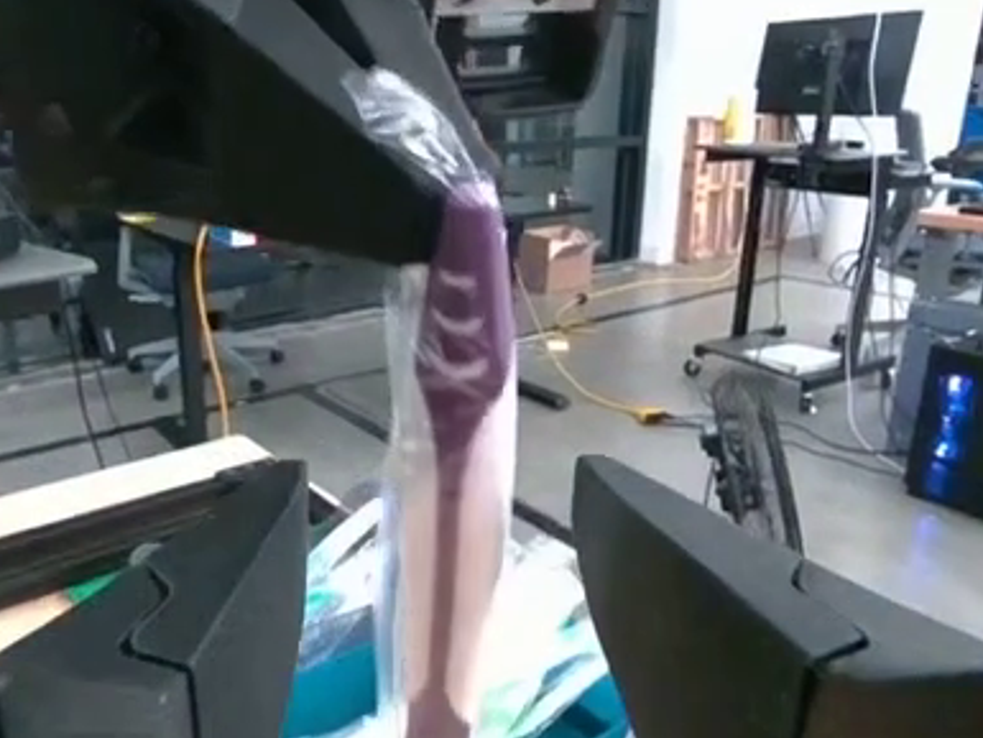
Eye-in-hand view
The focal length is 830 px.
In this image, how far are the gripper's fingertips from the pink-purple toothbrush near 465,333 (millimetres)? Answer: It measures 27mm.
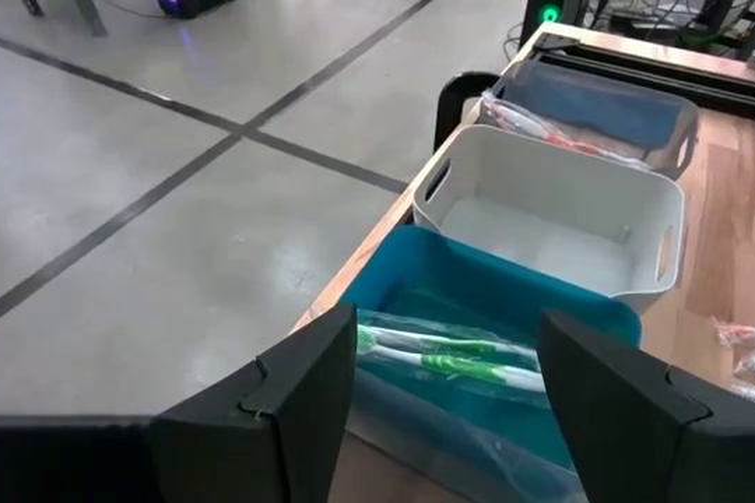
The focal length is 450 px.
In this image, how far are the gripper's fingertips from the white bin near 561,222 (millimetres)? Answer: It measures 362mm.
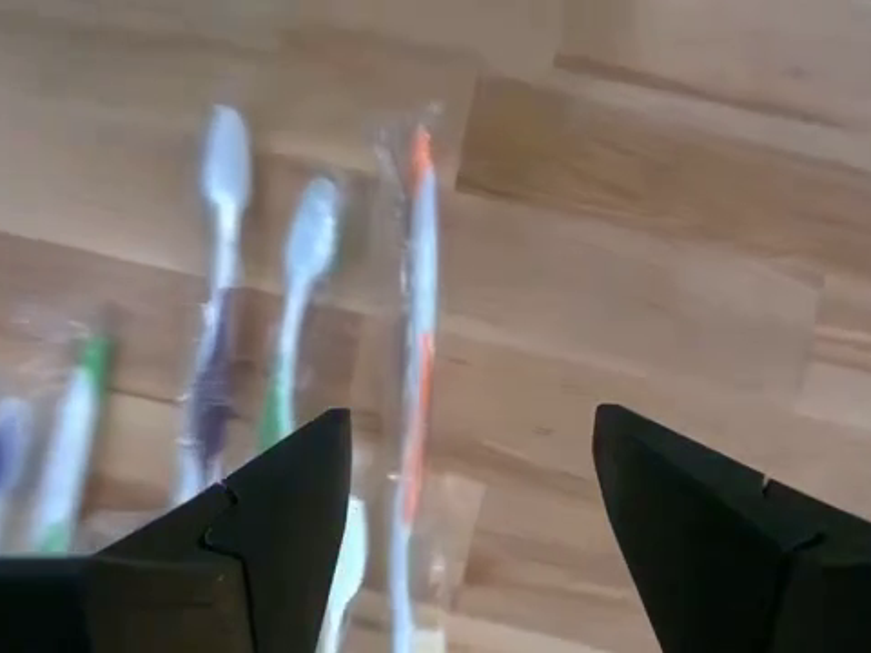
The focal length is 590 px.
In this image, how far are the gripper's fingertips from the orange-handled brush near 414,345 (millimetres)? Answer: It measures 78mm.
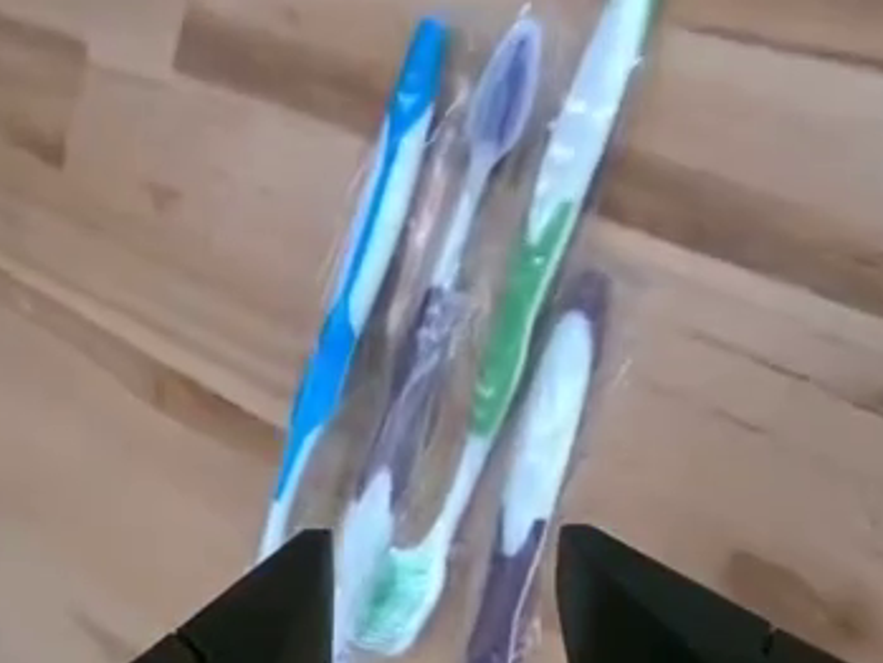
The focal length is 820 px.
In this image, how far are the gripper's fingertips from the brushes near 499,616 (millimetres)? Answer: It measures 112mm.
